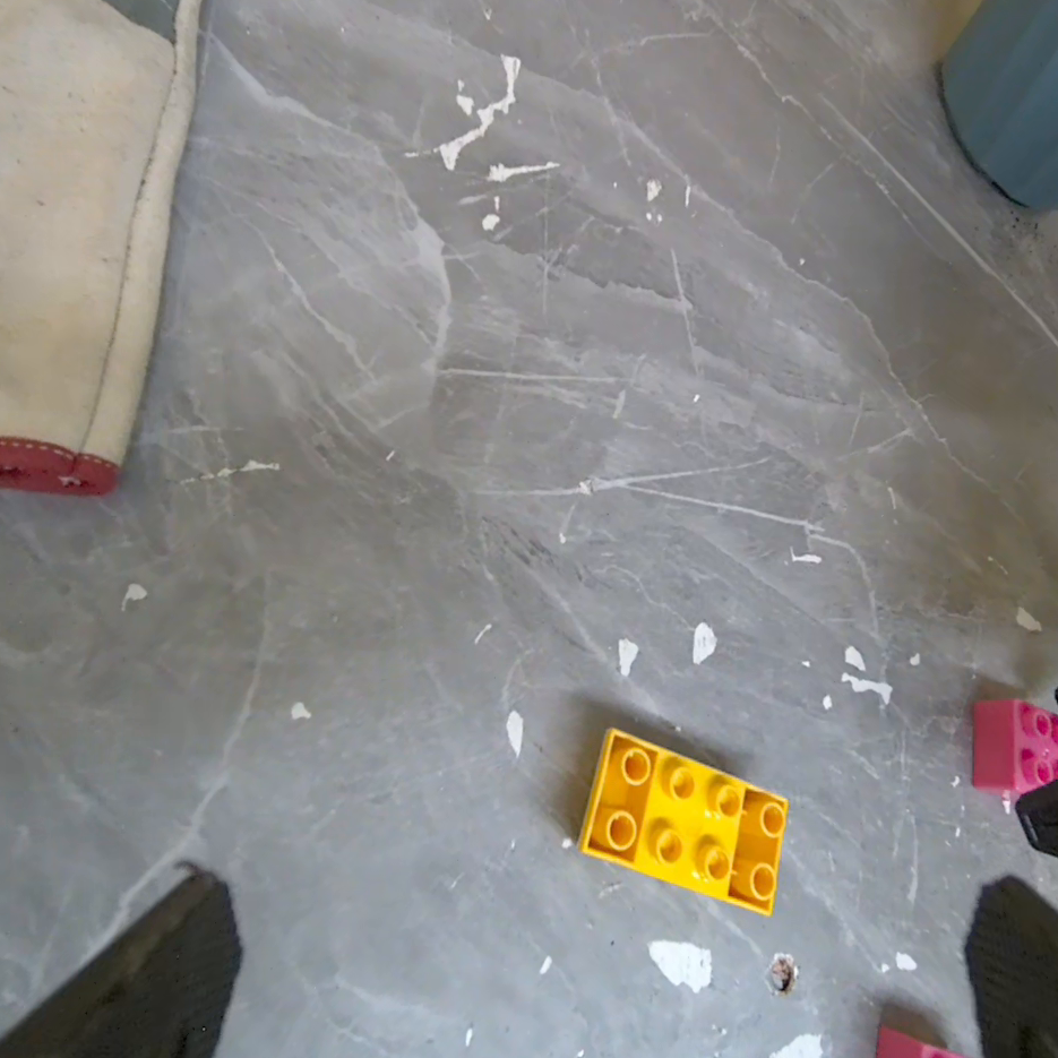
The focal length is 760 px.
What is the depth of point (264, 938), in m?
0.18
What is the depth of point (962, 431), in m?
0.35
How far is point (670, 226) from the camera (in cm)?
30.6
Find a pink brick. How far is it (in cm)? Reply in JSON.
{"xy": [1026, 739], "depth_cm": 28.8}
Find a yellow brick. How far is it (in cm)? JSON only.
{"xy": [679, 818], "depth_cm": 21.6}
